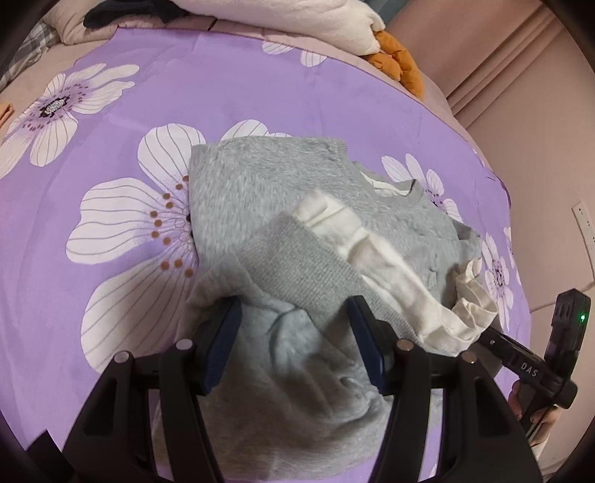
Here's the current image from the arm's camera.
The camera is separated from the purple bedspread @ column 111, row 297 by four inches.
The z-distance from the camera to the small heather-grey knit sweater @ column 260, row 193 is seven inches.
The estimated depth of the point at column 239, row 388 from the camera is four inches.
